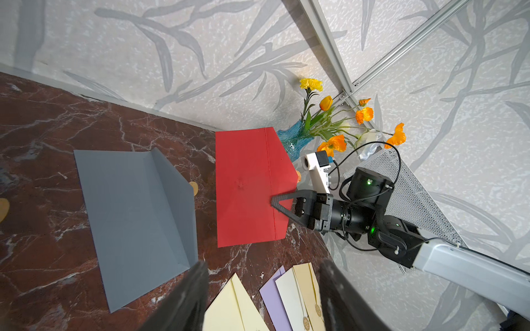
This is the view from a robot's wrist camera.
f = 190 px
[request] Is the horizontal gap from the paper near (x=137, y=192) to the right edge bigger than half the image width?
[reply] yes
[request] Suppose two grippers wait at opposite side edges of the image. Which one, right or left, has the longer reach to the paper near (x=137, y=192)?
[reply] right
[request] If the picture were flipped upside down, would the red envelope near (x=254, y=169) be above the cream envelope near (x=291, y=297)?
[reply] no
